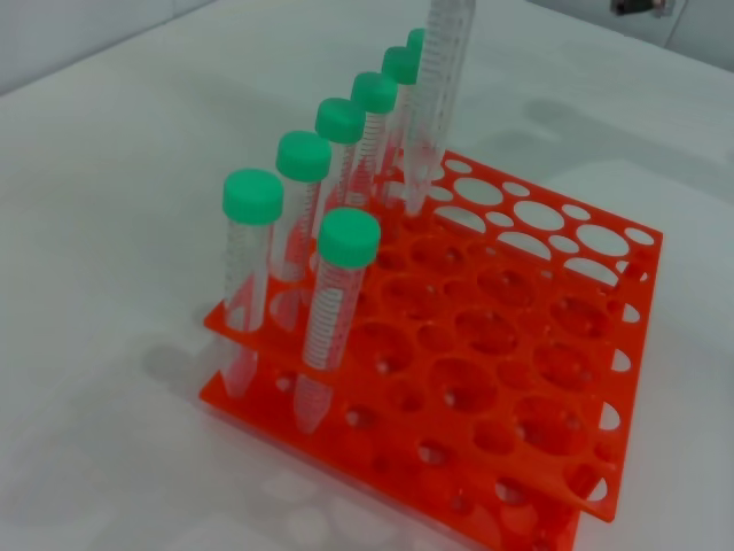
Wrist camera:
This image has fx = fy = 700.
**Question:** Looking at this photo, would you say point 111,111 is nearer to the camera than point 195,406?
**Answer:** no

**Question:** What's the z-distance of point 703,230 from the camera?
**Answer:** about 20.3 inches

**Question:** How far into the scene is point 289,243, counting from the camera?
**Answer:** about 11.4 inches

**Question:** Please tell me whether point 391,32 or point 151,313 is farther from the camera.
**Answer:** point 391,32

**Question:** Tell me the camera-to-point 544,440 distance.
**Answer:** about 11.5 inches

